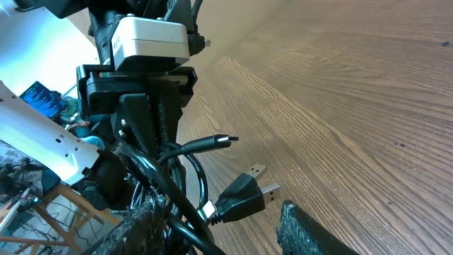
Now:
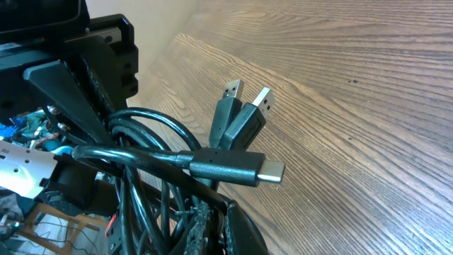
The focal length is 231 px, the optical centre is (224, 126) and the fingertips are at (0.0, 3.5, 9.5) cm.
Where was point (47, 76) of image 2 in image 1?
[134, 103]
